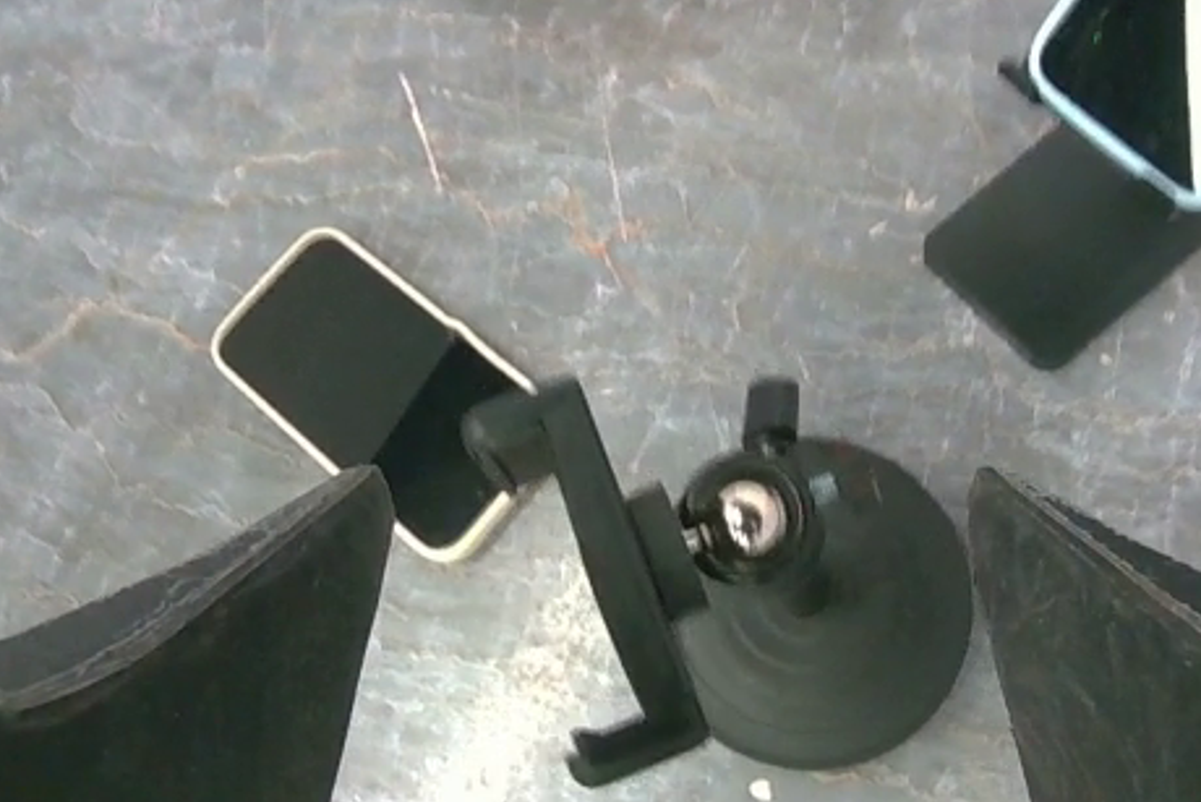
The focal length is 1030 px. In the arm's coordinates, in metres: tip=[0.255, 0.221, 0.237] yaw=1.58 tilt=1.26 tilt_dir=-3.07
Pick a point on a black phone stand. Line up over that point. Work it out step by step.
Black phone stand: pixel (1063, 241)
Spot straight below the gripper: (728, 558)
Offset right in the picture ≈ 0.105 m
Offset up in the picture ≈ 0.145 m
Picture right, in the arm's axes = (cos(yaw), sin(yaw)) = (cos(1.58), sin(1.58)) = (-0.009, 1.000)
Picture up, in the arm's axes = (-sin(yaw), cos(yaw)) = (-1.000, -0.009)
Move = offset right · picture right + offset up · picture up = 0.105 · (-0.009, 1.000) + 0.145 · (-1.000, -0.009) = (-0.146, 0.104) m
New position = tip + move = (0.255, 0.221) + (-0.146, 0.104) = (0.109, 0.325) m
Distance to move = √((-0.146)² + 0.104²) = 0.179 m
Already lined up (within 0.02 m)? 0.179 ≥ 0.02, so no
